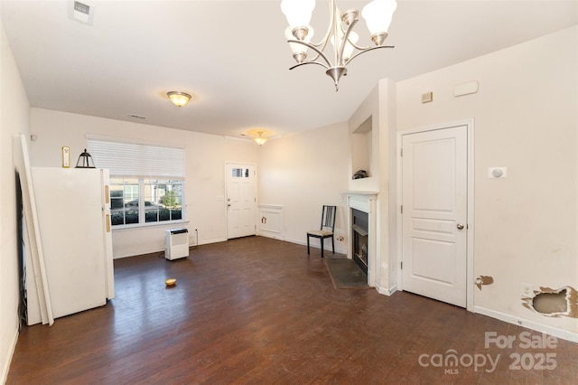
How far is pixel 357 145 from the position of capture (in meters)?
4.72

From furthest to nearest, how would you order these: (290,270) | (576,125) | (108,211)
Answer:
1. (290,270)
2. (108,211)
3. (576,125)

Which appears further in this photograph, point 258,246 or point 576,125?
point 258,246

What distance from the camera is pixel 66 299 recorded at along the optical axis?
8.89 ft

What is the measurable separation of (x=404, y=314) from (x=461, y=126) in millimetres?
2202

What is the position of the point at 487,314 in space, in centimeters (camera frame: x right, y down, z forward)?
(213, 131, 260)

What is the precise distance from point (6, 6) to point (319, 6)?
93.1 inches

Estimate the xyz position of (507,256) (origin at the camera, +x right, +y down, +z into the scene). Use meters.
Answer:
(2.24, 0.65, 2.49)

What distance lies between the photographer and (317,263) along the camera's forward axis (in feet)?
14.6

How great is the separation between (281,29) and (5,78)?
97.4 inches

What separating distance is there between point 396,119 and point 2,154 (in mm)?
4026

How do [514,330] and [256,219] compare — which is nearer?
[514,330]

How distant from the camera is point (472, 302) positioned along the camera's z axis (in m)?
2.70

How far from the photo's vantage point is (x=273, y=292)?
10.7ft

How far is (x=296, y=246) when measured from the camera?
5.77 m

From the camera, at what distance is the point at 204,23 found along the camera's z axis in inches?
80.4

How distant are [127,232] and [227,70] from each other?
4036mm

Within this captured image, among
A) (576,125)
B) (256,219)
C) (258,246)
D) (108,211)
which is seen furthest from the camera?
(256,219)

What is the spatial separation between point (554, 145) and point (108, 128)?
652 cm

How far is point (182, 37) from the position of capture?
2.22m

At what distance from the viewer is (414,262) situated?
3.15 m

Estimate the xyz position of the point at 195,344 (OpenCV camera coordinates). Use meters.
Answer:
(-0.84, 1.37, 2.18)

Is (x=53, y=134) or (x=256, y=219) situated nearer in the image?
(x=53, y=134)
